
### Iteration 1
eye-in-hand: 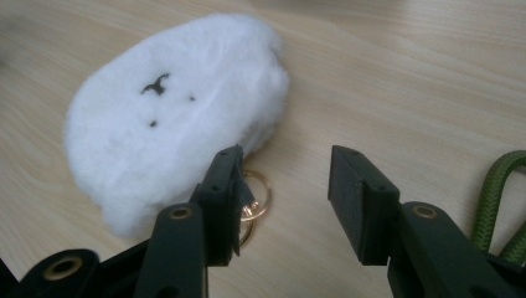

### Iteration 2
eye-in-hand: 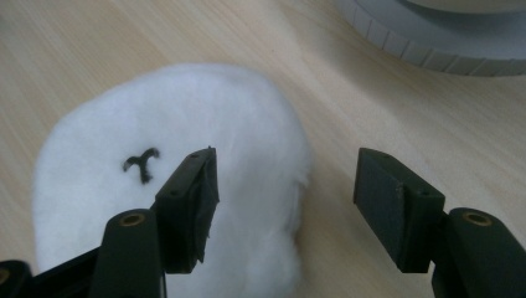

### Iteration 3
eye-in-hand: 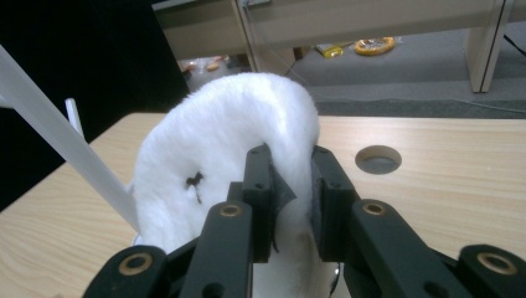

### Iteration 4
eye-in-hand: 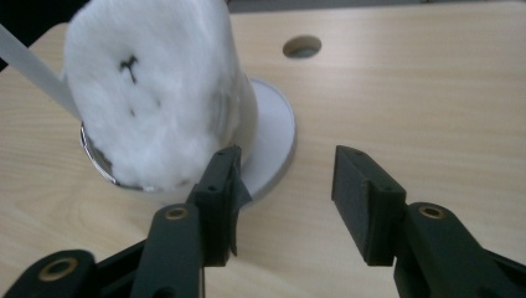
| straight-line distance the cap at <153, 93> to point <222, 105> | 0.055 meters |
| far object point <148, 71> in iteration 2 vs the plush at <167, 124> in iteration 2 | point <148, 71> in iteration 2 |
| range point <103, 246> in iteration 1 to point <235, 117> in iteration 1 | 0.116 meters |
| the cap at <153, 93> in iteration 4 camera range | 0.171 meters |
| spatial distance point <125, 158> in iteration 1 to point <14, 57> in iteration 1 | 0.233 meters |
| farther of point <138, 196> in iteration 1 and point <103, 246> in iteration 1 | point <103, 246> in iteration 1 |
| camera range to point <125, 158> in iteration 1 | 0.142 meters |
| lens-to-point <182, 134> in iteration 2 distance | 0.133 meters |
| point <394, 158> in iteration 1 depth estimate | 0.140 meters |
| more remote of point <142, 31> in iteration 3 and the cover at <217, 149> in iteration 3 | point <142, 31> in iteration 3 |
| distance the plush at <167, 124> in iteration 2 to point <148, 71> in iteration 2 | 0.064 meters |
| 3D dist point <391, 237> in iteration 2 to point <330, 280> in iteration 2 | 0.071 meters |
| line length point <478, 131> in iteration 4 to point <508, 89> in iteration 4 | 0.059 meters |
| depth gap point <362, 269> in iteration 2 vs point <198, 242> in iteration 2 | 0.057 meters |
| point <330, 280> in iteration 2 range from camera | 0.134 meters |
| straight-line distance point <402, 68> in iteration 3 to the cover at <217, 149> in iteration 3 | 1.906 meters |
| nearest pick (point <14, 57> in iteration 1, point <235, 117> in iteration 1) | point <235, 117> in iteration 1 |
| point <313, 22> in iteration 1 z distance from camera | 0.186 meters |
